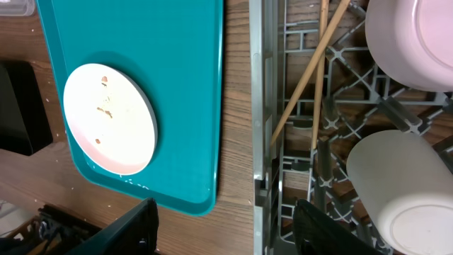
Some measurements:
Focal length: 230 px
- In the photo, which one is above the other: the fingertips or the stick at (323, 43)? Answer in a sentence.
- The stick at (323, 43) appears above the fingertips in the photo.
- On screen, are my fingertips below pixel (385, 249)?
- No.
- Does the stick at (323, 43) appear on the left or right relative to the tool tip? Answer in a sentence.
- Compared with the jaws, the stick at (323, 43) is off to the right.
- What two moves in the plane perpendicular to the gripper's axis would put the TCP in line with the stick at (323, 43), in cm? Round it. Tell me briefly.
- The gripper should go 8 centimetres right and 5 centimetres up.
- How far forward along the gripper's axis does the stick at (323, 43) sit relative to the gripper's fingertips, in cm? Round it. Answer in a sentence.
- Along where the gripper points, the separation between its tips and the stick at (323, 43) is 13 centimetres.
